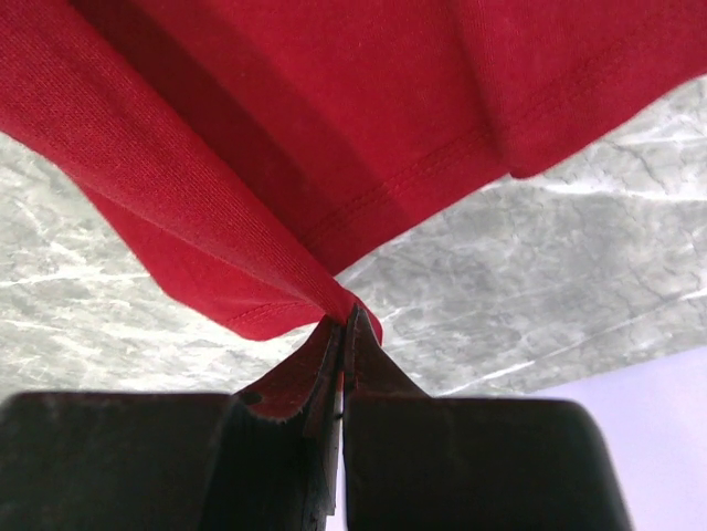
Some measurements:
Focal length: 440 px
1. Say which is more distant from the camera: the spot at pixel [284, 268] or the spot at pixel [133, 147].
The spot at pixel [284, 268], by depth.
2. Say which is more distant from the camera: the spot at pixel [280, 113] or the spot at pixel [336, 258].
The spot at pixel [336, 258], by depth.
3. Less than 90 mm between the lens and the spot at pixel [619, 110]?
No.
4. How far is the spot at pixel [227, 231] from me, looking through this camera in mm? Roughly is fine.
Looks like 123 mm.
5. Say the depth of the spot at pixel [625, 125]. Give it in mm. Roughly is fine.
140 mm, roughly.
